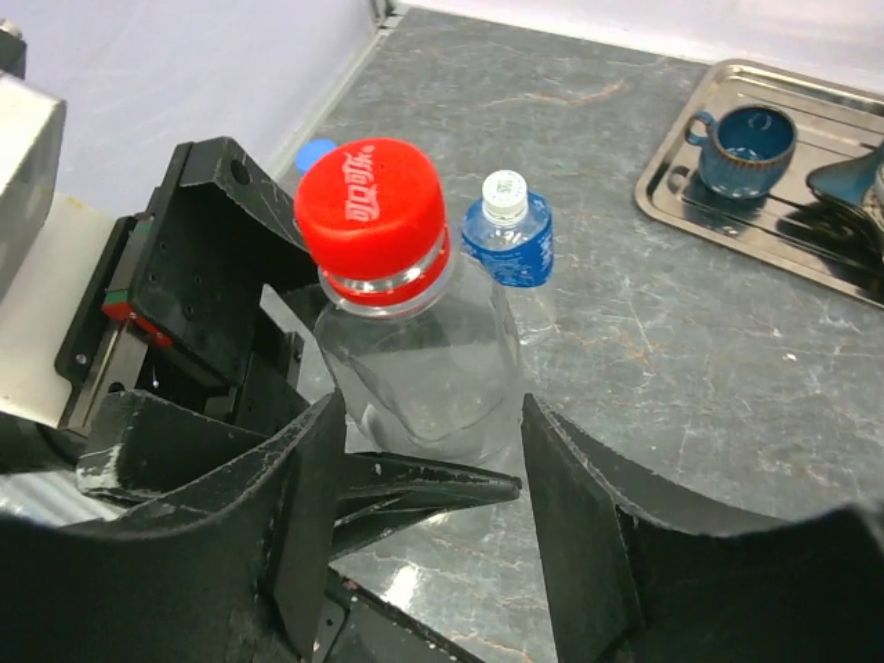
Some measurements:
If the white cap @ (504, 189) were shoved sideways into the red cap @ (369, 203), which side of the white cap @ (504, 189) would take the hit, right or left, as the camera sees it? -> left
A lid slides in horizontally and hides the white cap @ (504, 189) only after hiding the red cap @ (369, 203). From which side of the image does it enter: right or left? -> left
